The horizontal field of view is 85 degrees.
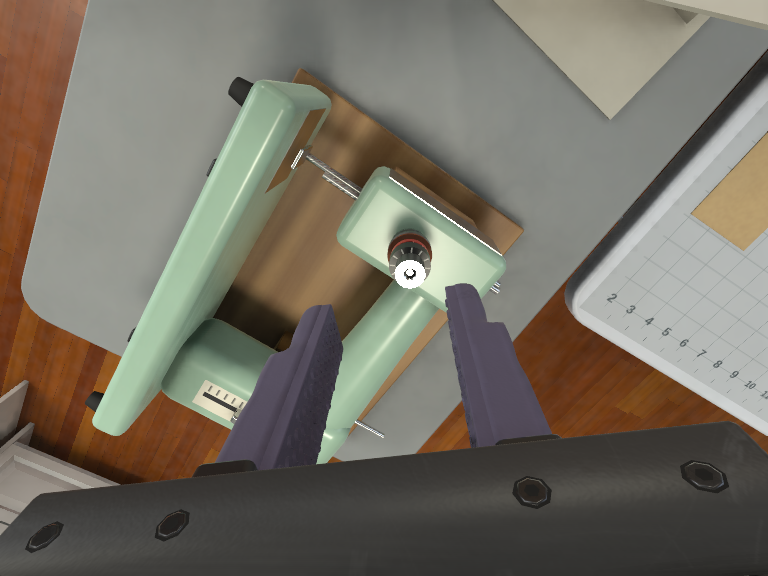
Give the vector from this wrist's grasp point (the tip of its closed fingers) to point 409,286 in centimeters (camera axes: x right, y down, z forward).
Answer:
(1.3, -1.2, 11.0)

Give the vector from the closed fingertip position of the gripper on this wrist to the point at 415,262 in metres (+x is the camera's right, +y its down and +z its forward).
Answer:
(0.016, -0.027, 0.103)

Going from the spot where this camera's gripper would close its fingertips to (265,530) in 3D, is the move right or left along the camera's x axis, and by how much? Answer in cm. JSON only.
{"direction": "left", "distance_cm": 1.9}

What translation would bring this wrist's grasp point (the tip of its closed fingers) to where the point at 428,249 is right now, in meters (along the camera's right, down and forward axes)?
(0.028, -0.038, 0.135)

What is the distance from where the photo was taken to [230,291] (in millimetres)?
441

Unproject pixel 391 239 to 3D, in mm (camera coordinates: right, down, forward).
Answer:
(5, -35, 307)

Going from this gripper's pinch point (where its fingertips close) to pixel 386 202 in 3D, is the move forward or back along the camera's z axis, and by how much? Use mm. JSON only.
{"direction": "forward", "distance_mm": 143}

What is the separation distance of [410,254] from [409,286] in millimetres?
20

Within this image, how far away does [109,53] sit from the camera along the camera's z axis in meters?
0.364

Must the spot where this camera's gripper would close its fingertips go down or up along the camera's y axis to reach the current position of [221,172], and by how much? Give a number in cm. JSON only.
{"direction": "up", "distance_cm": 8.0}

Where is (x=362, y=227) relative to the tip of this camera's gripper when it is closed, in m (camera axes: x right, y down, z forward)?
(-0.019, -0.055, 0.152)

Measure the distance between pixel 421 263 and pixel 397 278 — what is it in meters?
0.018

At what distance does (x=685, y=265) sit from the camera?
417 mm

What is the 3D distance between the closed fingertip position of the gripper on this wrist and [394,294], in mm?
189

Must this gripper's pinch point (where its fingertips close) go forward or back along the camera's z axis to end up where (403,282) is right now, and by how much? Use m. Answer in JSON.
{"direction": "forward", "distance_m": 0.109}

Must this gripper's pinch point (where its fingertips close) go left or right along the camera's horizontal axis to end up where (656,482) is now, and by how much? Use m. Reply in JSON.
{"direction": "right", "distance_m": 0.031}

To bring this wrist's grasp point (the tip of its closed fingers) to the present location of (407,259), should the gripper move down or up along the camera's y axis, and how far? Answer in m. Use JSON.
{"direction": "up", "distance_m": 0.029}

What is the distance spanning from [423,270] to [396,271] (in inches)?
0.65

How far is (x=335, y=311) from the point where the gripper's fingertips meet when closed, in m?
0.298

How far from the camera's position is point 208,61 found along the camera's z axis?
36.3 cm
